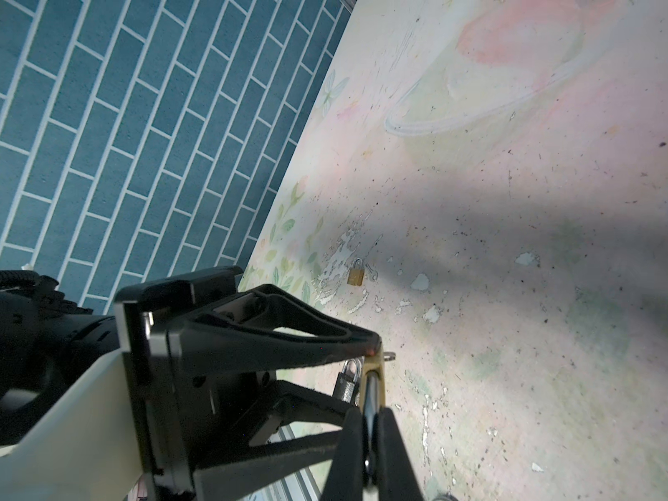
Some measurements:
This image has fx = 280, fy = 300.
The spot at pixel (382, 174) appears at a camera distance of 39.2 cm.
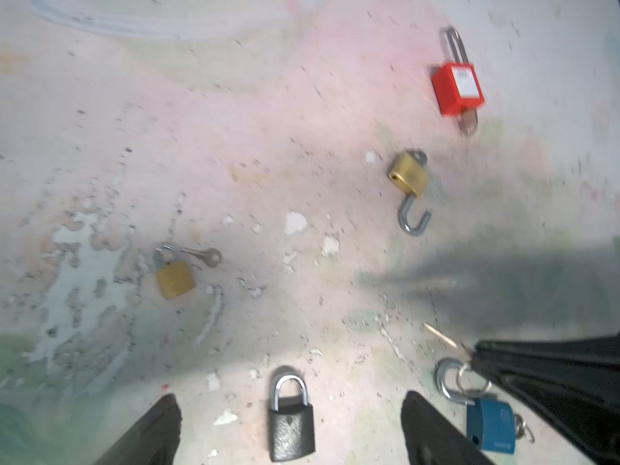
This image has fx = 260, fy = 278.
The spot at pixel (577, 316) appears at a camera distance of 30.6 cm.
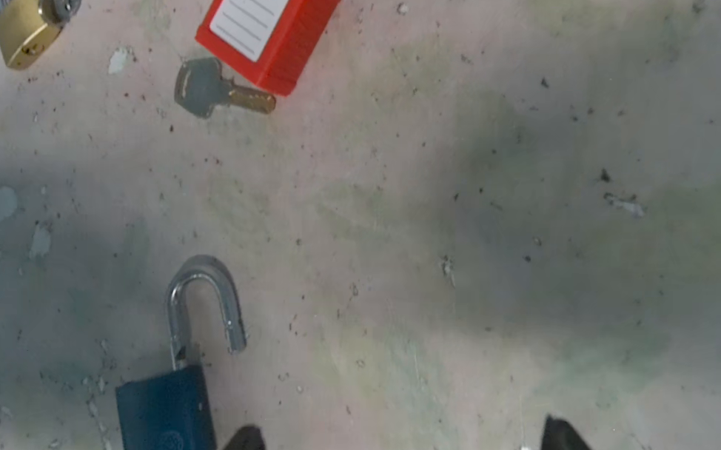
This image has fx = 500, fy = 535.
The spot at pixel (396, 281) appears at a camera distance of 18.2 cm.
